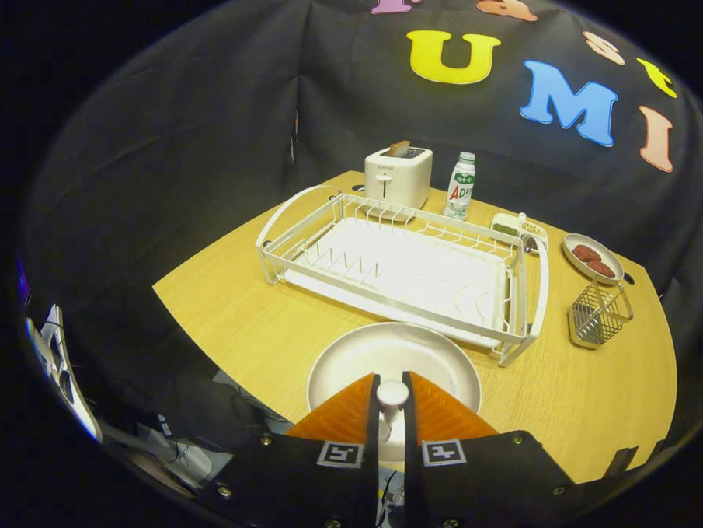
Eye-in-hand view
1. What distance is there between the round white plate at (349,364) and the white toaster at (398,176)? In inches, please. Use a full sentence.
The straight-line distance between the round white plate at (349,364) and the white toaster at (398,176) is 16.2 inches.
2. how far is the spot at pixel (391,157) from the plastic bottle at (461,187) in real life
In inches, please. Use a full sentence.
distance from the plastic bottle at (461,187) to the spot at pixel (391,157) is roughly 6.8 inches
3. What distance separates the white spoon at (392,394) from the small dish at (518,229)? In inches, please. Use a full sentence.
Between the white spoon at (392,394) and the small dish at (518,229), the distance is 23.5 inches.
